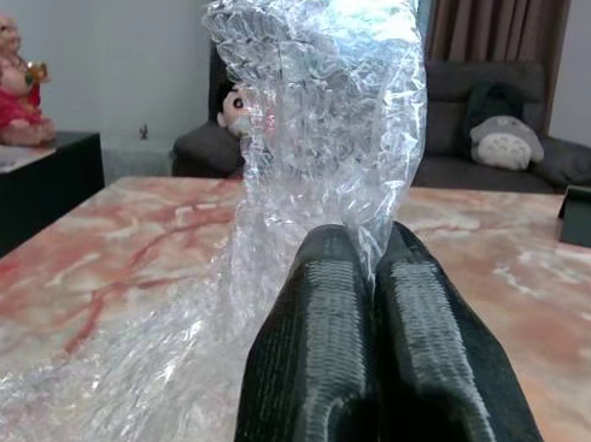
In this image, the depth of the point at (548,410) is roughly 12.7 inches.
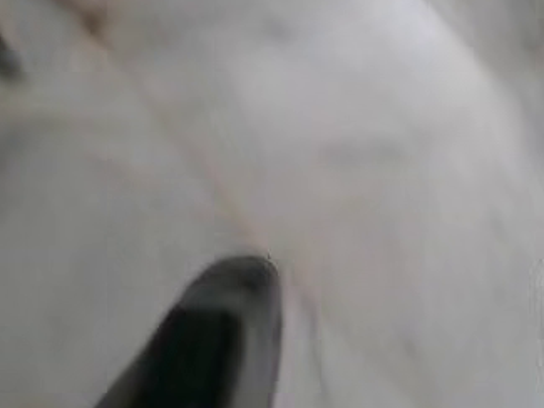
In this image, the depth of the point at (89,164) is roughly 32.2 inches.
